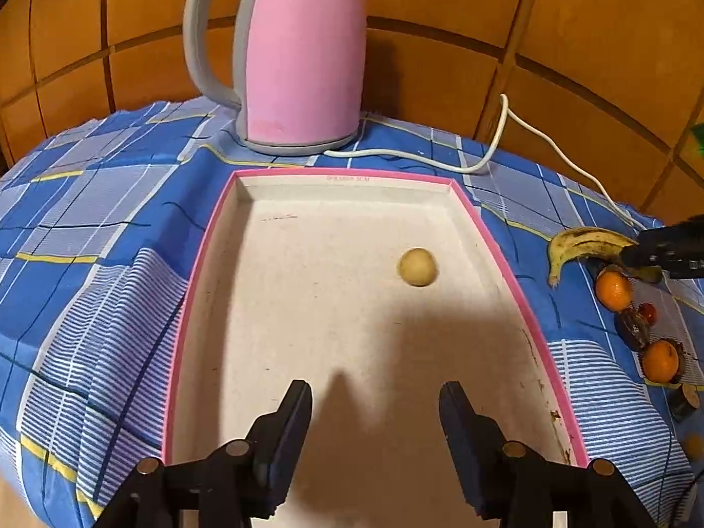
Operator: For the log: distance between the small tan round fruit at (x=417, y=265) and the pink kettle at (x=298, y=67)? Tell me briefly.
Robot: I get 21.9 cm.
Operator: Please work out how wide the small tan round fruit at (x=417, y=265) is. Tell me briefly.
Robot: That'd be about 2.6 cm.
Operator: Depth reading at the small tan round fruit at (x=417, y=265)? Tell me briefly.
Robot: About 20.0 cm from the camera.
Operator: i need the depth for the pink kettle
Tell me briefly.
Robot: Roughly 22.6 cm.
